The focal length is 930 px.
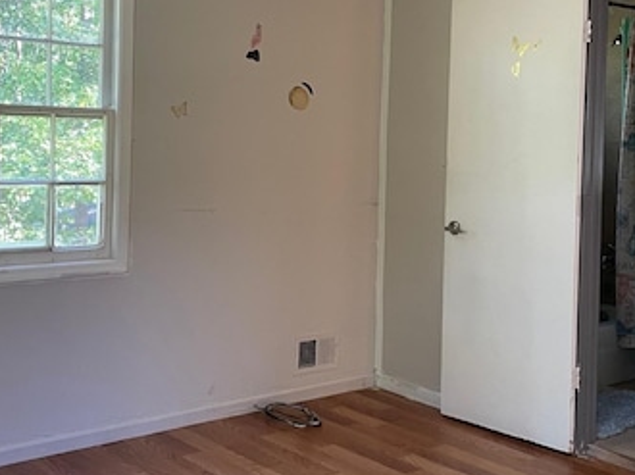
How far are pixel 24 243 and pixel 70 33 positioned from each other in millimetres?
855

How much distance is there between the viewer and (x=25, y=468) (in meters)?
3.66

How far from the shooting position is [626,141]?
499 cm

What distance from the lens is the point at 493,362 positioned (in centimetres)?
422

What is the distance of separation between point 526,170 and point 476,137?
12.1 inches

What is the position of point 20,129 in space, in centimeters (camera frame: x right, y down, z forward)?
(-115, -42, 358)

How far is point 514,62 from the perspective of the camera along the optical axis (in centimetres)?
400

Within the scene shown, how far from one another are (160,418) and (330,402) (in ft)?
2.97

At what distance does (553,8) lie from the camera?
3844mm

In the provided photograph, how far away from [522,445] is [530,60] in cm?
166

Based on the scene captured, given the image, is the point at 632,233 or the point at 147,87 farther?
the point at 632,233

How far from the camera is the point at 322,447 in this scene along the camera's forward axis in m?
4.00

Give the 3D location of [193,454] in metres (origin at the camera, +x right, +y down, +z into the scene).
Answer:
(-0.50, 0.87, 3.85)

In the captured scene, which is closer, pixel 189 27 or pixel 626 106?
pixel 189 27

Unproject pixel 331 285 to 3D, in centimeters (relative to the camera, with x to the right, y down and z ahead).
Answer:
(7, 24, 466)

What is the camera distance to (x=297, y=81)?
437 cm

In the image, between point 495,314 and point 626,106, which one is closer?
point 495,314

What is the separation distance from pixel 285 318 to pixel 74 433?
1.13 m

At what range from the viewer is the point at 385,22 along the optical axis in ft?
15.4

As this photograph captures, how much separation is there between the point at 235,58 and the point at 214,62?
0.38 ft

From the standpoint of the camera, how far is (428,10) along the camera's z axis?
177 inches
